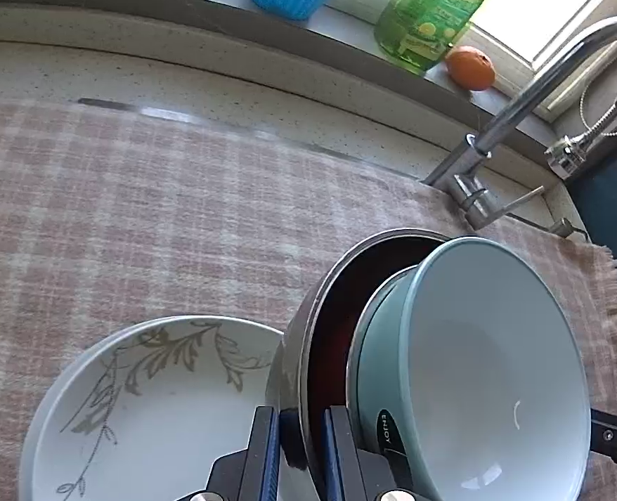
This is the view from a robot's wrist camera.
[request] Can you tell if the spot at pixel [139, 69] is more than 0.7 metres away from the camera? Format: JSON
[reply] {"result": false}
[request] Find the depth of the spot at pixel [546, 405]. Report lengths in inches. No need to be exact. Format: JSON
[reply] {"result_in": 6}
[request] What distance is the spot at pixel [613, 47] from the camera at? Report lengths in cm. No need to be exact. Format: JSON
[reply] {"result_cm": 57}
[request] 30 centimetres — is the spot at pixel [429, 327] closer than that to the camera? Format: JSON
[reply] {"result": true}
